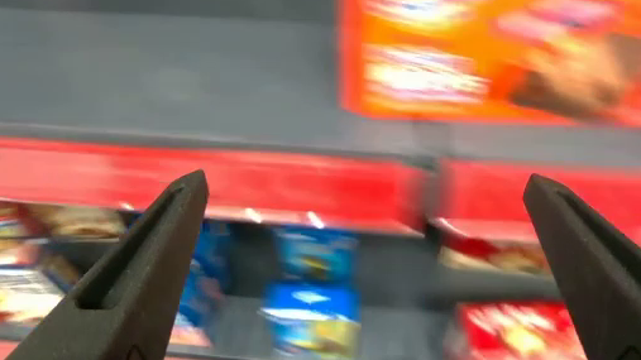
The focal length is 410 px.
Prompt: Between the point at [484, 135] and the point at [348, 224], how far is it? [centimeters]
Response: About 8.2 cm.

Prompt: Judge whether the point at [510, 36] lies more than 30 cm away from the camera.
Response: Nope.

Prompt: As seen in the photo, which lies farther from the camera: the point at [484, 135] or the point at [157, 84]?
Response: The point at [157, 84].

Prompt: Which object lies further away from the lens, the point at [584, 236] or the point at [597, 139]?
Response: The point at [597, 139].

Prompt: What is the depth value of the point at [233, 104]? [centimeters]
Response: About 22.5 cm.

